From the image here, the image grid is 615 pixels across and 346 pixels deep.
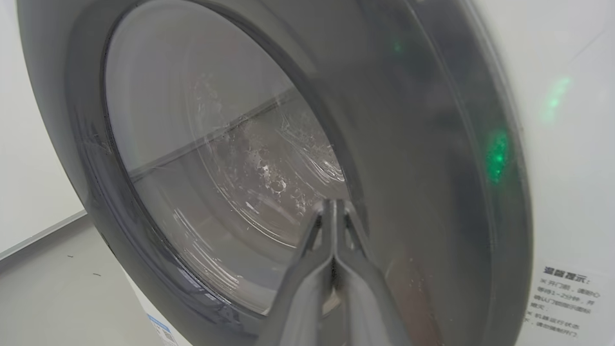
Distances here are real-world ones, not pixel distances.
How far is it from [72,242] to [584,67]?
3.816ft

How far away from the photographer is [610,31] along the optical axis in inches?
3.74

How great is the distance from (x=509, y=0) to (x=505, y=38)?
0.50 inches

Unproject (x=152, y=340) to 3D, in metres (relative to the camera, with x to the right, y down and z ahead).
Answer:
(-0.315, 0.341, 0.639)

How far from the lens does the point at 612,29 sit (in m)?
0.10

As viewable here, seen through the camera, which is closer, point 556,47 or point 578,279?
point 556,47

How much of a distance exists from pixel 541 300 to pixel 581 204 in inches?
2.11

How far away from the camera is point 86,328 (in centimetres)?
66.6

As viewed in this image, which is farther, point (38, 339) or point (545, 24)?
point (38, 339)

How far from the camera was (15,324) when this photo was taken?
675 millimetres

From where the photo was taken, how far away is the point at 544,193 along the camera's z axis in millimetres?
123

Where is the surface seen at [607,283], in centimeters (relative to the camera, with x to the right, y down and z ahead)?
(12.7, 4.6, 12.4)

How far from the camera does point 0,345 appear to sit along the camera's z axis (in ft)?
2.06

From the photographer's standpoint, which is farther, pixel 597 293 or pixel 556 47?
pixel 597 293

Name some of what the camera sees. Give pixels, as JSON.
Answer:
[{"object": "door", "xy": [217, 141]}]

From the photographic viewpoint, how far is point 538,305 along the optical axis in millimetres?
143

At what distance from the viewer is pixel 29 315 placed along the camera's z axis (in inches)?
27.49

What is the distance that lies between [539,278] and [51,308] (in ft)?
3.08
